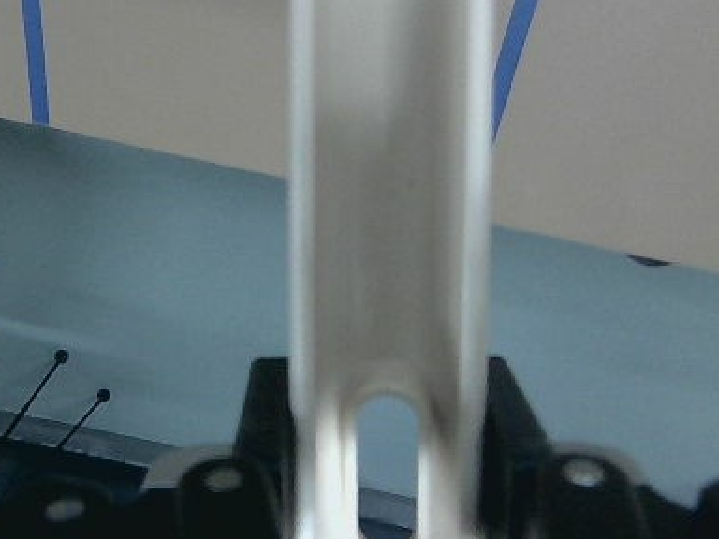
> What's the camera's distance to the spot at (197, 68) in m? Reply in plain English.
The depth is 0.393 m.
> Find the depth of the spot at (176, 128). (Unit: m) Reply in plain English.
Depth: 0.414 m.
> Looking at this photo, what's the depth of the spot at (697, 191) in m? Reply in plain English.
0.401 m, roughly.
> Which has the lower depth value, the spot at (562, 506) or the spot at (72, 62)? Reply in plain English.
The spot at (562, 506) is nearer.
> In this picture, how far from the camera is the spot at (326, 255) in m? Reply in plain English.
Depth: 0.153 m.
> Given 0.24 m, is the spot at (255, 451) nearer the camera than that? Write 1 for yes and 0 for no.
1
